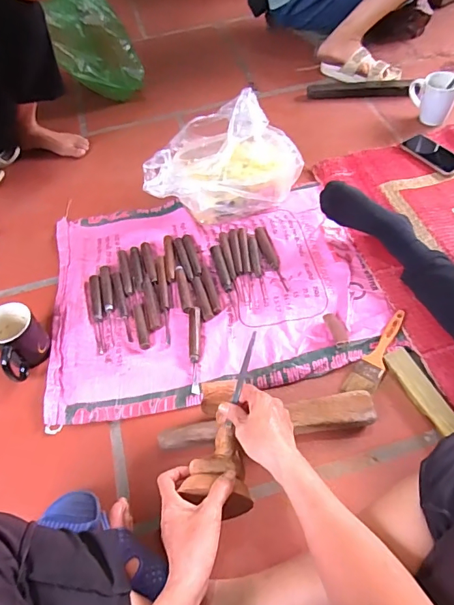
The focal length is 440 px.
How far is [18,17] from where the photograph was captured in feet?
2.917

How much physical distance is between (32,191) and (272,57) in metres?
0.828

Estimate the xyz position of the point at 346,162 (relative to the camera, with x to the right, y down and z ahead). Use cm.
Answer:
(28.3, -33.2, 103.9)

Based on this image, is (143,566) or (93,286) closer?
(143,566)

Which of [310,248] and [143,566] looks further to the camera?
[310,248]

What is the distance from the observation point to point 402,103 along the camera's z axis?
1.172 meters

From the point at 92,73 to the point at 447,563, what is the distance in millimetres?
1332

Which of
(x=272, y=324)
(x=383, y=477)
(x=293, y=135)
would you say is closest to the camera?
(x=383, y=477)

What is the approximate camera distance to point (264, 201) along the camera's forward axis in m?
0.949

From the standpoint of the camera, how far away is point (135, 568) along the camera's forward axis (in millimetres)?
531

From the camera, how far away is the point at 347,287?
0.827 metres

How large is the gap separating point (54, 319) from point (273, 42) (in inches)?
44.29

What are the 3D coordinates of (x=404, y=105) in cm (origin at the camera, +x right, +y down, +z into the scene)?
(47.2, -52.5, 116.7)

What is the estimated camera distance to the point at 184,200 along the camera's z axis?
2.907 ft

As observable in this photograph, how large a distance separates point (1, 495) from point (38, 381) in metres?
0.183

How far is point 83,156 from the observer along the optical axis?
115.4cm

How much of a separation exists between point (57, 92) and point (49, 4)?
0.213 m

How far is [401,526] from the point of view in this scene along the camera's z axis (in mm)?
454

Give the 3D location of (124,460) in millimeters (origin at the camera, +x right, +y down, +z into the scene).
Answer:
(-158, 245, 679)

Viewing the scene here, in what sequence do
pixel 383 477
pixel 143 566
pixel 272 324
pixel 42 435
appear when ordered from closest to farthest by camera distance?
pixel 143 566, pixel 383 477, pixel 42 435, pixel 272 324

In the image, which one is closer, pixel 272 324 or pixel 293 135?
pixel 272 324

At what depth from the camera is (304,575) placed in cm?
48.7

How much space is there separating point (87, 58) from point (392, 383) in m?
1.130
